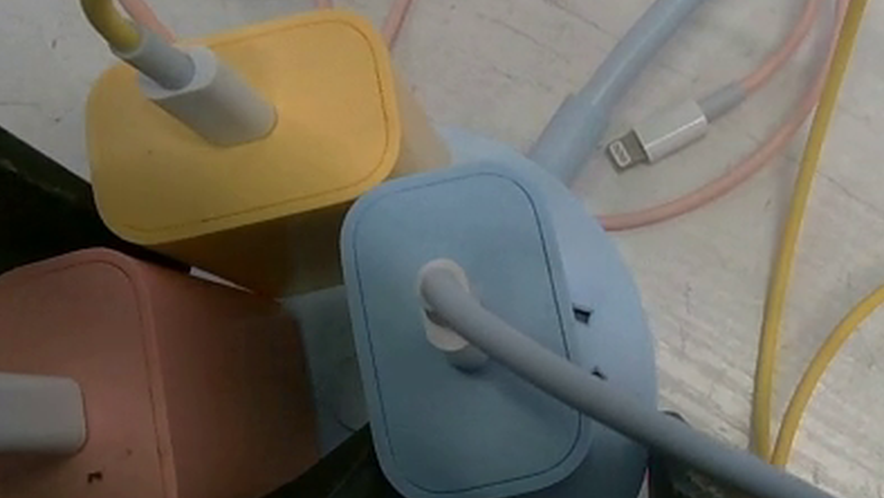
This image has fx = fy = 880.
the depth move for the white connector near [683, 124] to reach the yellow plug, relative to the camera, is closer
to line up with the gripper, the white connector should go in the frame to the left.
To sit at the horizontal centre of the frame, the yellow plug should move right.
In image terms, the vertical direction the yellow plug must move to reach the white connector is up.
